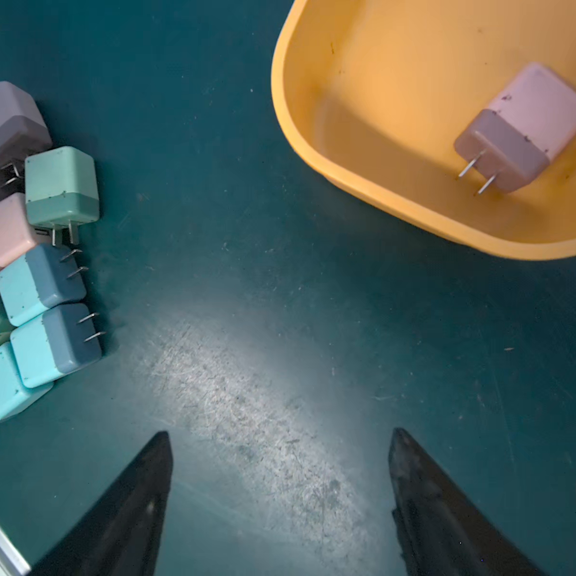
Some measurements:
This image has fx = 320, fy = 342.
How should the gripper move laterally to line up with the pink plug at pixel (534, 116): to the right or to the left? right
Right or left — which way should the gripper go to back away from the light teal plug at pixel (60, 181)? right
